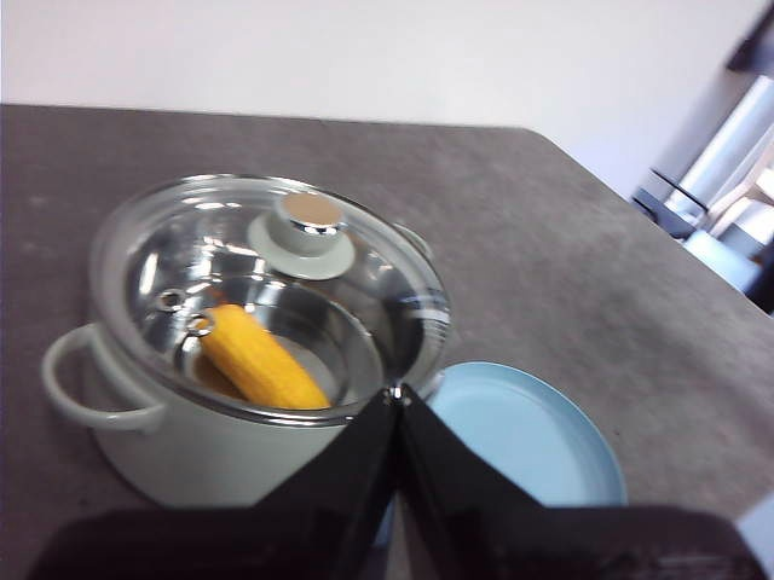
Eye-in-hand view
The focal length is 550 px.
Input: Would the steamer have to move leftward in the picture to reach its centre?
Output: no
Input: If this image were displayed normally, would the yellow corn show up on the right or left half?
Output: left
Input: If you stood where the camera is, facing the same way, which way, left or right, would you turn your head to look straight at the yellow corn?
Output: left
